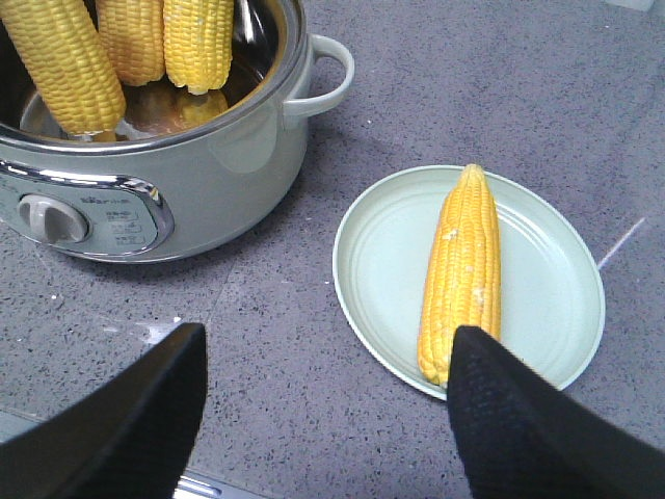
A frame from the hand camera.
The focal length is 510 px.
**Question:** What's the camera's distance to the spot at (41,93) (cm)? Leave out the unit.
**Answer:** 33.8

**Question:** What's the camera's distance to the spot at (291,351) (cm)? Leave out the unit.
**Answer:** 36.3

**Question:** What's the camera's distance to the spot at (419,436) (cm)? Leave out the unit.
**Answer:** 33.8

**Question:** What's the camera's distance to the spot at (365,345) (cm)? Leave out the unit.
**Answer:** 33.9

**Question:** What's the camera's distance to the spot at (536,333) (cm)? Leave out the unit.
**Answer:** 37.3

